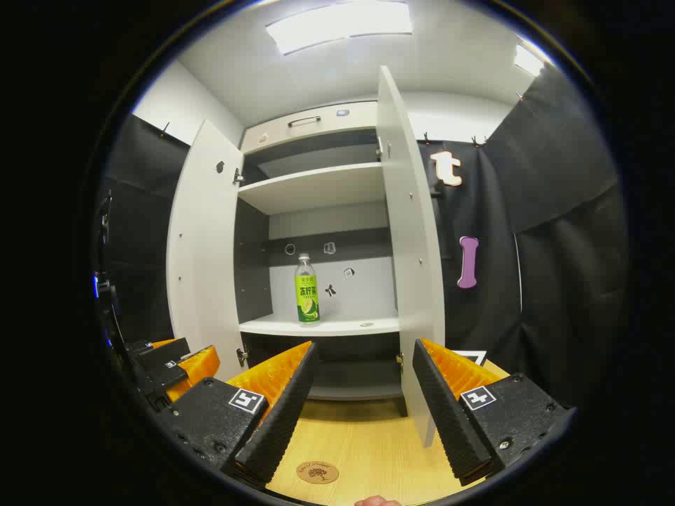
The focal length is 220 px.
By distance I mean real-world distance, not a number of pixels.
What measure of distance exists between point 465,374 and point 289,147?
0.842m

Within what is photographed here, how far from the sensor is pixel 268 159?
2.442ft

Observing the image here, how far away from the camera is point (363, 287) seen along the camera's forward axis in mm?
798

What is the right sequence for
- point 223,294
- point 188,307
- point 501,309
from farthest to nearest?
1. point 501,309
2. point 223,294
3. point 188,307

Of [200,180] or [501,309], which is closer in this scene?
[200,180]

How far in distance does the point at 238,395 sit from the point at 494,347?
118.7 centimetres

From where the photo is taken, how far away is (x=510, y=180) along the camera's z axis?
2.455 feet

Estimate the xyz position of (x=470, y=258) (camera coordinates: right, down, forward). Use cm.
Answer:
(60.6, 1.9, 83.6)

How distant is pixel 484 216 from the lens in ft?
2.775

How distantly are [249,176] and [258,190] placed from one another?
0.132 meters

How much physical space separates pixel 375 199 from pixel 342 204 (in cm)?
13.9

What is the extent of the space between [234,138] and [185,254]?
1.987ft

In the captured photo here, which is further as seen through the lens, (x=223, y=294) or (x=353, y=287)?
(x=353, y=287)

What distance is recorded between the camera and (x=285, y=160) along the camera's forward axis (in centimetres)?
78.1

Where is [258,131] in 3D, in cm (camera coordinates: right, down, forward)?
(-34.1, -57.6, 67.0)

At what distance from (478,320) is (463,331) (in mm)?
96

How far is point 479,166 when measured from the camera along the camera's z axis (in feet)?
2.877

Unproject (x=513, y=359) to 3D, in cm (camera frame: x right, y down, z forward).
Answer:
(96.8, 65.4, 69.3)

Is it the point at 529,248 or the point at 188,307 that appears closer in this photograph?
the point at 188,307

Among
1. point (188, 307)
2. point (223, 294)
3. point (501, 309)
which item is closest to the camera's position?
point (188, 307)

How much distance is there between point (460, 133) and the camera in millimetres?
997

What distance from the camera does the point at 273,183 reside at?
2.064ft

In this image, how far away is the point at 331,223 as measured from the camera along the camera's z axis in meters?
0.864
